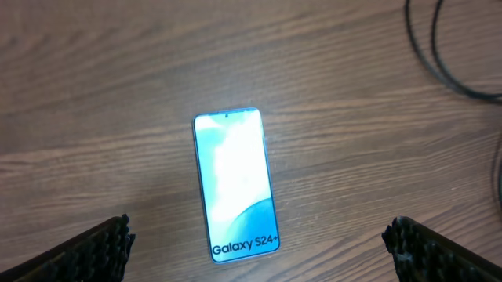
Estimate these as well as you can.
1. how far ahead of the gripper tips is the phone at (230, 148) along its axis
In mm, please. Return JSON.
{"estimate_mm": 180}
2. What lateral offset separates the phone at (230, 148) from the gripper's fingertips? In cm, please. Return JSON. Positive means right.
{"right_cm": -2.3}
